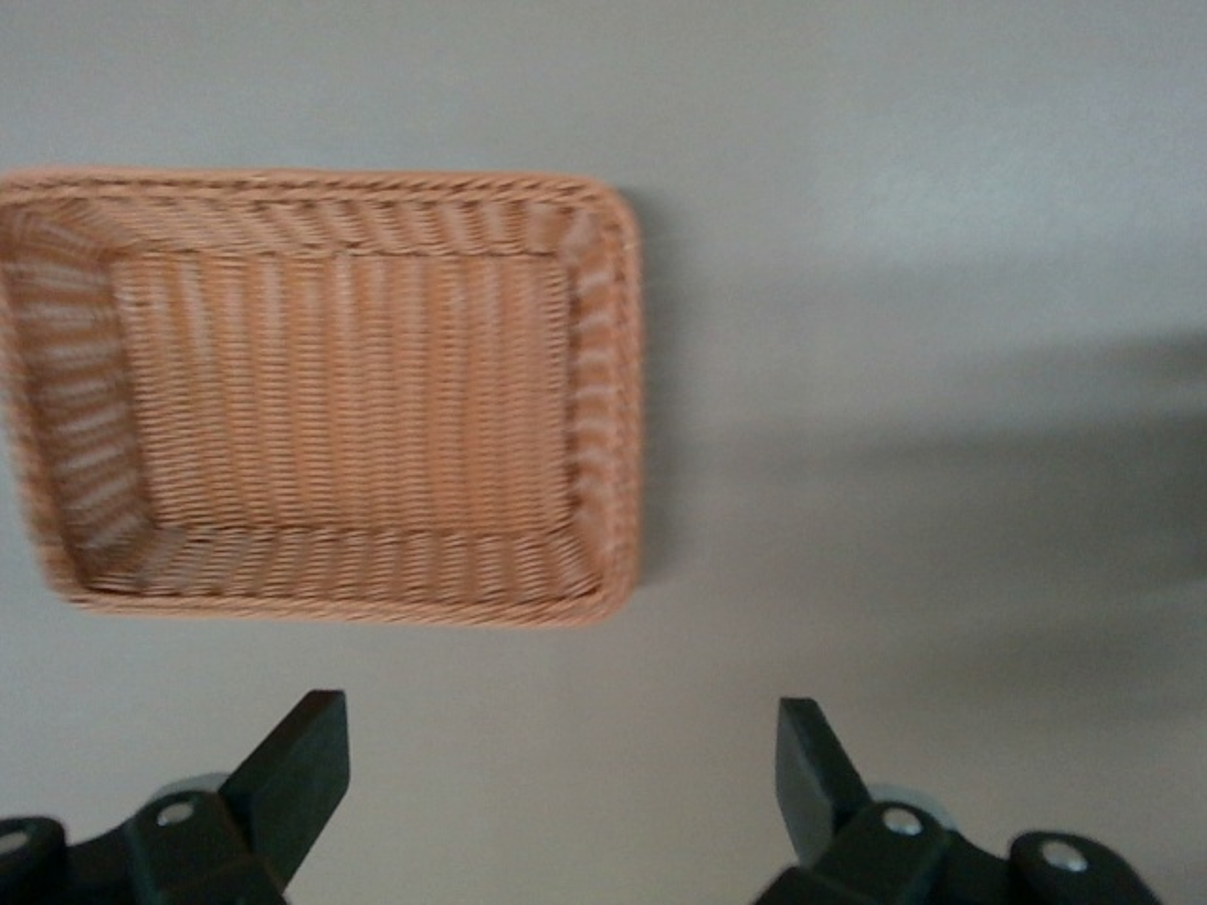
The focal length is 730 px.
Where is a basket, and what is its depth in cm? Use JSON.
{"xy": [608, 378], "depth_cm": 39.6}
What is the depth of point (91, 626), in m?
0.482
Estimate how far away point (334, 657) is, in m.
0.486
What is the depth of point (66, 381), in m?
0.415
